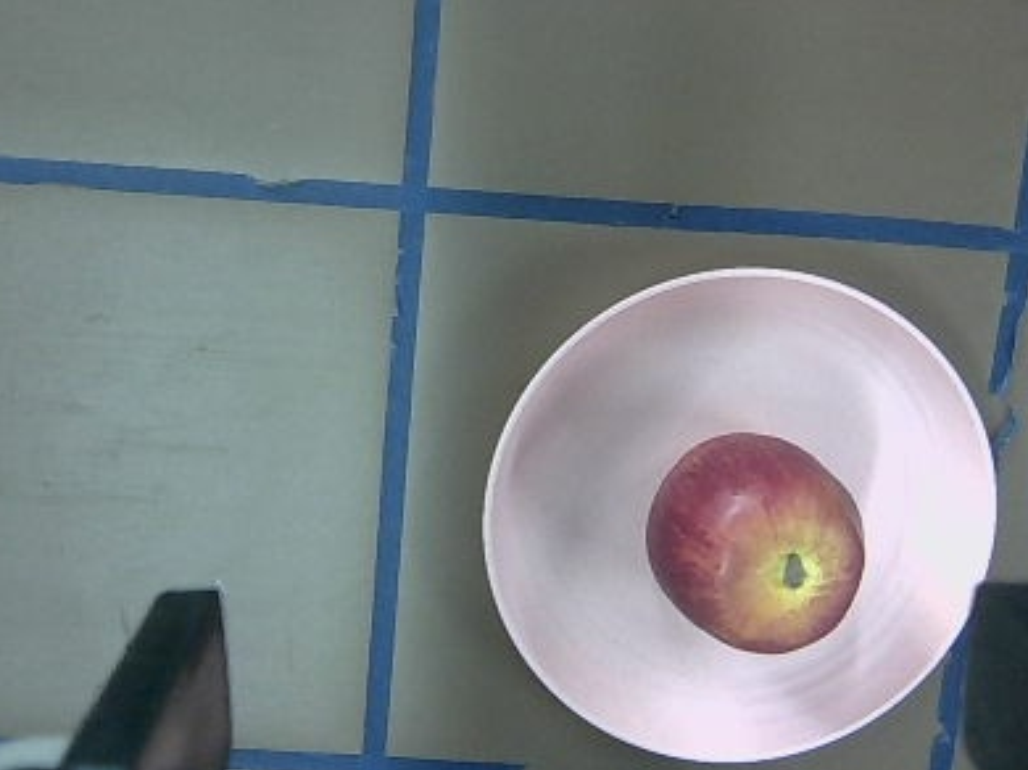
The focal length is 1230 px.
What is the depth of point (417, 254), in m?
0.476
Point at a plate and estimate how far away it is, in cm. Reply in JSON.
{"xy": [562, 539], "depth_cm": 49.0}
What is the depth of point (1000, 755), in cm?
13.6
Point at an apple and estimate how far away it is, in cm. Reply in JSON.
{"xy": [752, 544], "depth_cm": 42.1}
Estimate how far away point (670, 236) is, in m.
0.478
